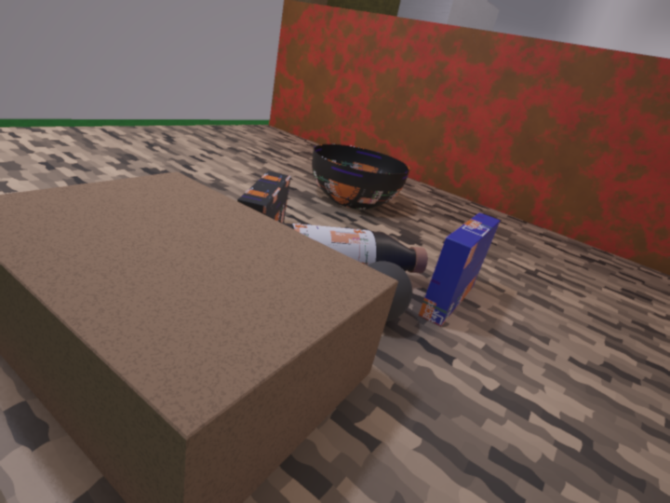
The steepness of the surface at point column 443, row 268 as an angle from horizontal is 90°.
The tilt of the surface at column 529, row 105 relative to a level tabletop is 90°.
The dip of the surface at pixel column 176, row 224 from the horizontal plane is 0°.
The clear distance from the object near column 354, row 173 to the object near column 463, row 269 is 17.4 cm.
